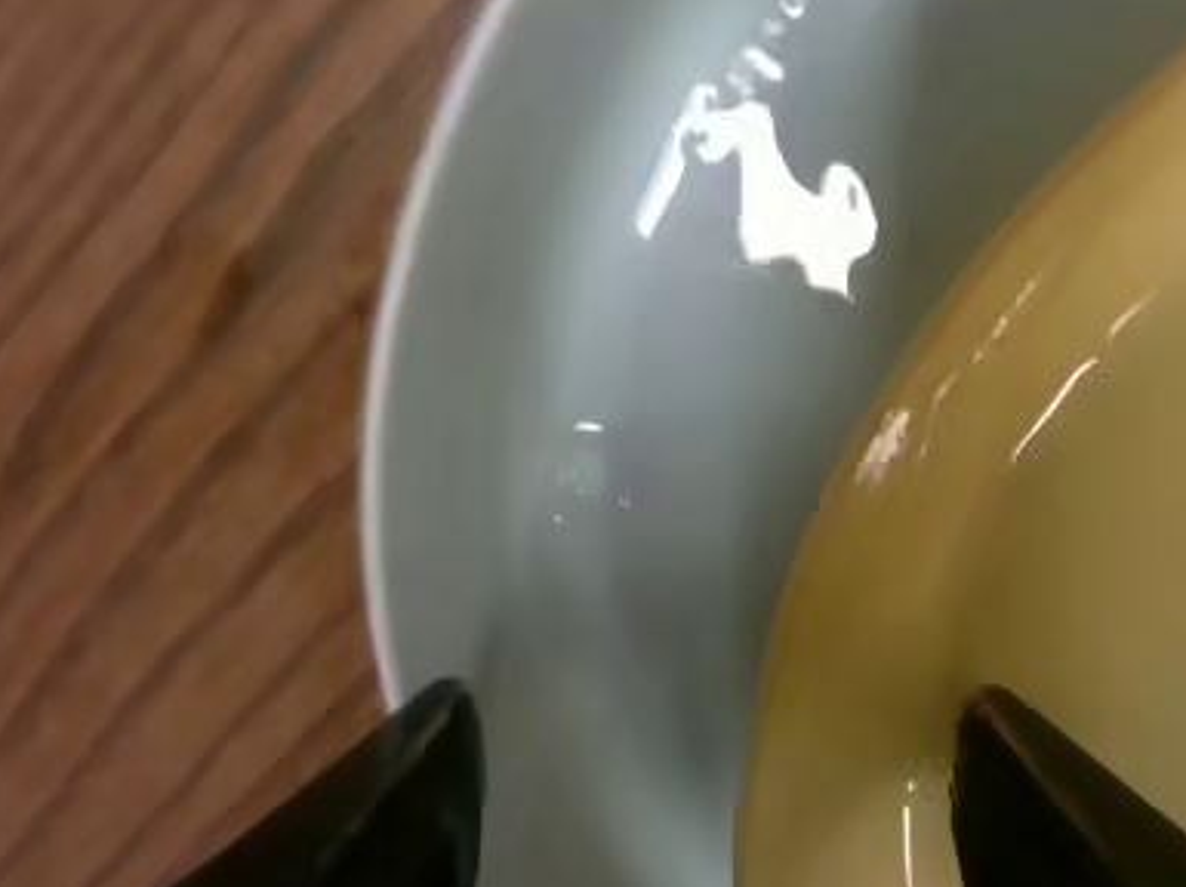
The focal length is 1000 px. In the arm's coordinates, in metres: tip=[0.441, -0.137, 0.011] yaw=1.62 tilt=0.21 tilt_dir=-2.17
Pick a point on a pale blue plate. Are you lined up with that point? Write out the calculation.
Pale blue plate: pixel (629, 438)
Spot straight below the gripper: (738, 637)
Gap right in the image ≈ -0.012 m
Gap up in the image ≈ 0.023 m
Image right, in the arm's axes = (cos(yaw), sin(yaw)) = (cos(1.62), sin(1.62)) = (-0.049, 0.999)
Image up, in the arm's axes = (-sin(yaw), cos(yaw)) = (-0.999, -0.049)
Move = gap right × image right + gap up × image up = -0.012 × (-0.049, 0.999) + 0.023 × (-0.999, -0.049) = (-0.022, -0.013) m
Goal = tip + move = (0.441, -0.137) + (-0.022, -0.013) = (0.419, -0.150) m
Length of the move = √((-0.022)² + (-0.013)²) = 0.026 m
Lined up (within 0.02 m)? 0.026 ≥ 0.02, so no
